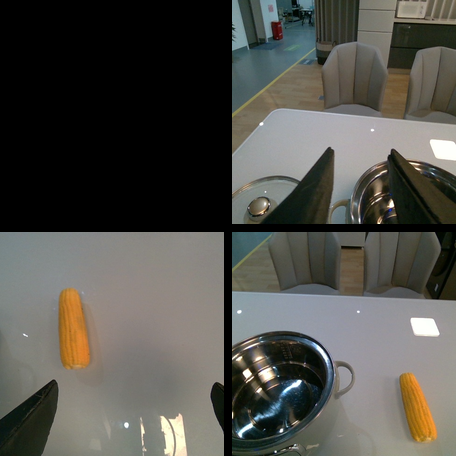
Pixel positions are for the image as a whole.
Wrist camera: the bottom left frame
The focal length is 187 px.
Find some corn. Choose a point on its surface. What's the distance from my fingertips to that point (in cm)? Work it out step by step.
Where the fingertips would meet: pixel (133, 387), depth ≈ 10.0 cm
Corn: pixel (73, 328), depth ≈ 32.0 cm
Ahead = object depth - fingertip depth = 32.0 - 10.0 = 22.0 cm
Right of the fingertips ≈ -8.6 cm
Down from the fingertips ≈ -5.2 cm
Total distance = sqrt(ahead^2 + right^2 + down^2) = sqrt(22.0^2 + (-8.6)^2 + (-5.2)^2) = 24.2 cm
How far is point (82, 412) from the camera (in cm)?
33.5
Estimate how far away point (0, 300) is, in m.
0.43
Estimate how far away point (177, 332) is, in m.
0.35
